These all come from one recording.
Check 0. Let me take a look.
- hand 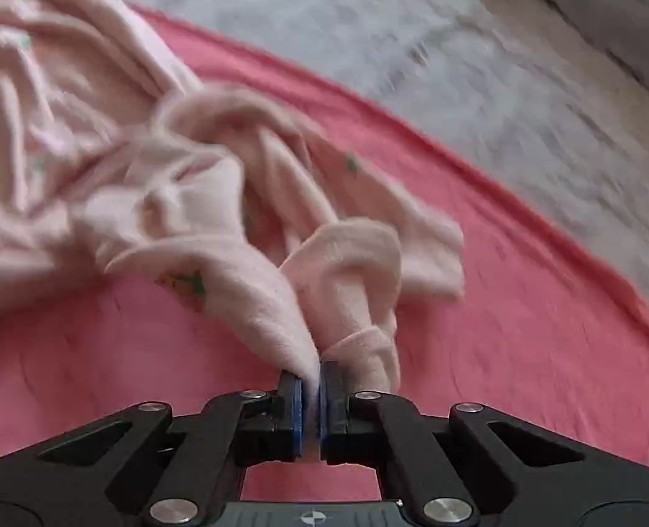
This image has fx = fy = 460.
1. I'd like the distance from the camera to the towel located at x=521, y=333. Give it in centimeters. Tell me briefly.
It's 35.7 centimeters away.
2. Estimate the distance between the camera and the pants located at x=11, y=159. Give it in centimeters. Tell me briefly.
Roughly 21.6 centimeters from the viewpoint.
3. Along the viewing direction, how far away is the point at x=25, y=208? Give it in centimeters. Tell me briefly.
21.2 centimeters from the camera.
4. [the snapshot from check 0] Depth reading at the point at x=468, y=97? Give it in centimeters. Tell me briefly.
Maybe 45.2 centimeters.
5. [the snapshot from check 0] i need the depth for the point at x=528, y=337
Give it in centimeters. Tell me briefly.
The point at x=528, y=337 sits about 35.8 centimeters away.
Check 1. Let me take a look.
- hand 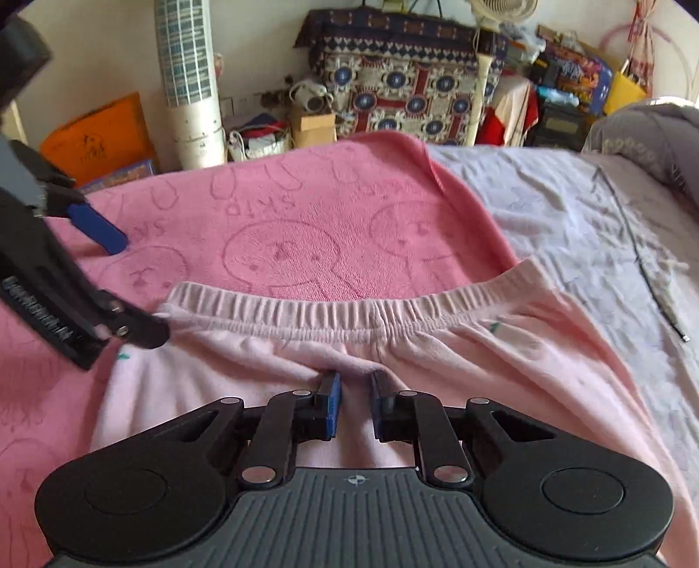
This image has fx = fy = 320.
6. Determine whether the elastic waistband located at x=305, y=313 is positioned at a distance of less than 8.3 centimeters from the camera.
No
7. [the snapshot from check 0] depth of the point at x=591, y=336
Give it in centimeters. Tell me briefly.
Around 38.3 centimeters.
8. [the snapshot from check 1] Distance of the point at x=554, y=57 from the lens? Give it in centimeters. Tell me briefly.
It's 98.5 centimeters away.
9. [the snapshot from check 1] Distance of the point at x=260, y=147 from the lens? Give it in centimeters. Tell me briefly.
That's 97.6 centimeters.
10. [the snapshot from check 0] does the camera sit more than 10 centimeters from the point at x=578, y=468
No
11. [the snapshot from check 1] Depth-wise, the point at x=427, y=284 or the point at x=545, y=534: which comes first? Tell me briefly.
Going with the point at x=545, y=534.
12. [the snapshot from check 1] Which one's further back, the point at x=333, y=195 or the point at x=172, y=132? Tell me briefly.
I think the point at x=172, y=132.
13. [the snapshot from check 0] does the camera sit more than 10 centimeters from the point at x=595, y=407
Yes
